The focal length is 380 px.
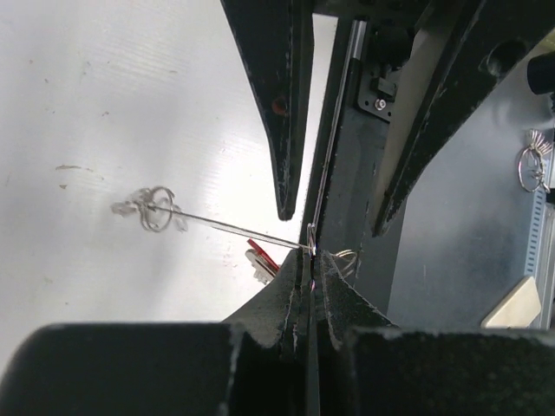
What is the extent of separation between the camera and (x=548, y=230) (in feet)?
2.23

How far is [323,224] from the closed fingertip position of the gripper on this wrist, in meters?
0.30

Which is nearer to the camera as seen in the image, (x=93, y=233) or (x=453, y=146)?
(x=93, y=233)

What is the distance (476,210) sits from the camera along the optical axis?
57.8 centimetres

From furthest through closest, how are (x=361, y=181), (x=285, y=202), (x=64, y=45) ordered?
(x=361, y=181) → (x=64, y=45) → (x=285, y=202)

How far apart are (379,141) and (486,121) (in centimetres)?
24.2

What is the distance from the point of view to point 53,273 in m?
0.33

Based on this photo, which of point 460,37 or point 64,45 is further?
point 64,45

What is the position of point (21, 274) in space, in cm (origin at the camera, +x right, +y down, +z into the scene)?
(-20.2, 5.3, 31.8)

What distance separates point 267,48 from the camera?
0.10m

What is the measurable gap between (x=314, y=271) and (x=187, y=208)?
0.914 ft

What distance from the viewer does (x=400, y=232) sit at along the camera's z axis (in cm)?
50.0

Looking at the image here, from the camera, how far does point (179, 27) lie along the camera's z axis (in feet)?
1.22

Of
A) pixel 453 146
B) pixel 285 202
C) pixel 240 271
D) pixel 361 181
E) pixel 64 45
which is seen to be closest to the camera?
pixel 285 202

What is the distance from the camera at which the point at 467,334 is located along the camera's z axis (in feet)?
0.10

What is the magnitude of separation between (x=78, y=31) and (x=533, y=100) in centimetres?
71.6

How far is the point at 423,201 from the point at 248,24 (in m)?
0.48

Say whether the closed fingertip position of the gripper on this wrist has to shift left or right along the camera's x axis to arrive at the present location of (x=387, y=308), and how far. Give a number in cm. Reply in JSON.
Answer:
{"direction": "right", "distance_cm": 13.3}

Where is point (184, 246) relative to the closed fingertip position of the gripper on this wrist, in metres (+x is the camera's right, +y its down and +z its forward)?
(-0.103, 0.018, 0.225)

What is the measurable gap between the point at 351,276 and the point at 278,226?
12.1 centimetres

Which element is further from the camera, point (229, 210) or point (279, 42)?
point (229, 210)

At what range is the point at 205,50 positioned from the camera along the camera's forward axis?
0.38 m

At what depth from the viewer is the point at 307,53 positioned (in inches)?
4.12

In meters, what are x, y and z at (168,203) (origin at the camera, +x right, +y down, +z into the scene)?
(-0.101, -0.004, 0.367)

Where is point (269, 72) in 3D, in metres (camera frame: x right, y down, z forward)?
(-0.002, -0.036, 0.101)

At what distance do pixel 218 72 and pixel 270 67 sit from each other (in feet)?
1.02

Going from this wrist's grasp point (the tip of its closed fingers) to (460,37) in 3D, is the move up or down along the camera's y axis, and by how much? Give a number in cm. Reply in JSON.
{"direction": "up", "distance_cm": 6.0}
